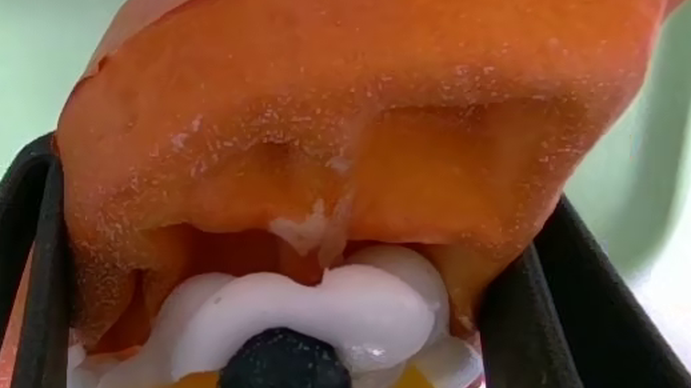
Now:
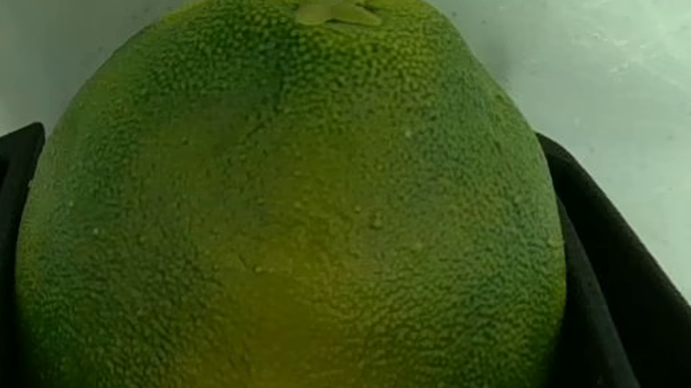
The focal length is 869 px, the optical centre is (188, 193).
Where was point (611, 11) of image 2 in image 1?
out of view
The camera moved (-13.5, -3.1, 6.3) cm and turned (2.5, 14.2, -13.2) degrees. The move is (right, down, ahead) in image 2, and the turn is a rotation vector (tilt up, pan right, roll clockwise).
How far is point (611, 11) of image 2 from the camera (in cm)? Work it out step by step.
Match in image 1: out of view, so can't triangulate
Depth by eye ≈ 11.7 cm
